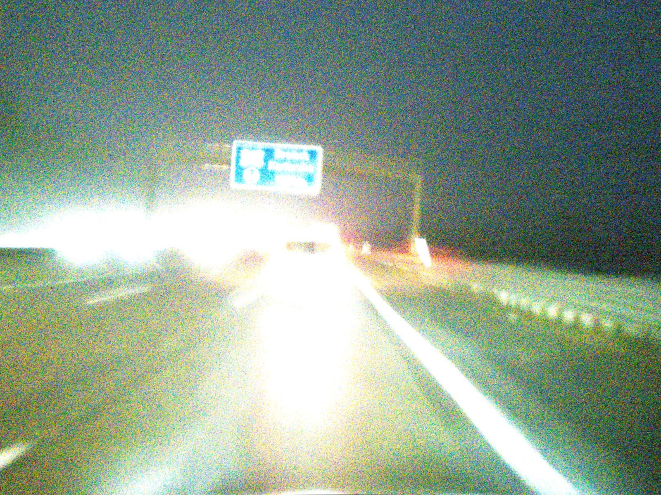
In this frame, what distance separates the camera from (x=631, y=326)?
11.8 meters

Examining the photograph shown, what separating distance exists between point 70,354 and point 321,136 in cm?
3767

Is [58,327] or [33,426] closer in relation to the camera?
[33,426]

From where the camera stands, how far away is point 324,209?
151 ft

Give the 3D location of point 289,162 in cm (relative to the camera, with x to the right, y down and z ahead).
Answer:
(-279, -560, 4589)

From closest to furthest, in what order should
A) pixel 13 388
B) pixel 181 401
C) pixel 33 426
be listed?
pixel 33 426
pixel 181 401
pixel 13 388

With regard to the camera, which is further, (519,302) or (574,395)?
(519,302)

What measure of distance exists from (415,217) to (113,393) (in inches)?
1591

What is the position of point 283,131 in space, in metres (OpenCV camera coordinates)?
(-3.25, -7.59, 45.71)

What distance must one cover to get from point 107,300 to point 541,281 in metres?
11.3

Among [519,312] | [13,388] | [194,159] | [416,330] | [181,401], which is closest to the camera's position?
[181,401]

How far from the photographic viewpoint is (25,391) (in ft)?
23.1

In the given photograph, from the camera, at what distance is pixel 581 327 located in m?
12.4

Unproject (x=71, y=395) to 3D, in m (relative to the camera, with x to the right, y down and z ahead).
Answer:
(-2.63, 1.43, 6.83)

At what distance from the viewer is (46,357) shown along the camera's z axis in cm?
900

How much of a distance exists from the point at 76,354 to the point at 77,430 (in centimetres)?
421

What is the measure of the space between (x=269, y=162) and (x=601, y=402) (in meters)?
40.3

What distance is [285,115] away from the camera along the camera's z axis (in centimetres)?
4549

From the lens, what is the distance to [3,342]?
10340 mm

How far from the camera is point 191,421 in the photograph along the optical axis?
19.2ft

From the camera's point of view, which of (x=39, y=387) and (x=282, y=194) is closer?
(x=39, y=387)

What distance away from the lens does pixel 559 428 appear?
230 inches

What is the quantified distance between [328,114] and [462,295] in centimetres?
2619
